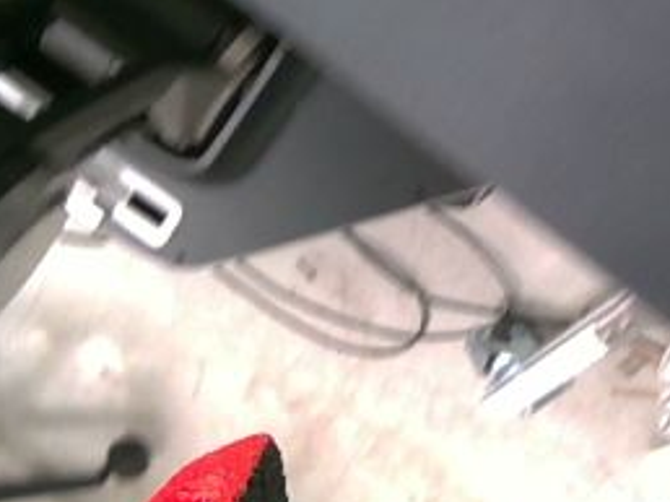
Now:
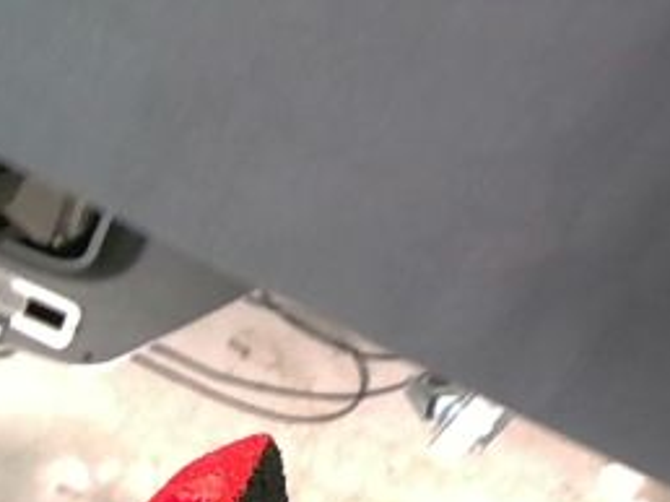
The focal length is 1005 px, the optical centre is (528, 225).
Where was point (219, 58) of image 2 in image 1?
out of view
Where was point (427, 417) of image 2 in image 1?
[483, 372]
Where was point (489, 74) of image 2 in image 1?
out of view
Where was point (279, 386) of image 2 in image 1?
[339, 313]
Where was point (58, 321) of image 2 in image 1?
[159, 218]
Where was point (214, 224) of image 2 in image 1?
[617, 234]
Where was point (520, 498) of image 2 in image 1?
[553, 463]
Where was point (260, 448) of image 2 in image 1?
on the gripper
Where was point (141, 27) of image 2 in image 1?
[622, 27]
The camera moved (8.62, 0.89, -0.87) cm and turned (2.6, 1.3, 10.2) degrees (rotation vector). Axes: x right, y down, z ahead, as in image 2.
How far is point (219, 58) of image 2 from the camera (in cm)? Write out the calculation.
Same point in image 1: out of view, so can't triangulate
Estimated depth ≈ 20.5 cm
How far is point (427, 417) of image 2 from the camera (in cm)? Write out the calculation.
Same point in image 1: (483, 372)
Lens distortion: small
Corrected for the turn = (483, 372) rotated by (-2.6, -1.3, -10.2) degrees = (491, 427)
Shift in x = 491 - 427 = 64 px
Pixels from centre = 491 - 528 = -37 px
Depth = (focal length × move right - pixels from centre × move ahead) / shift = (1005 × 8.62 - (-37) × (-0.87)) / 64 = (8663.1 - 32.19) / 64 = 8630.91 / 64 = 134.9 cm
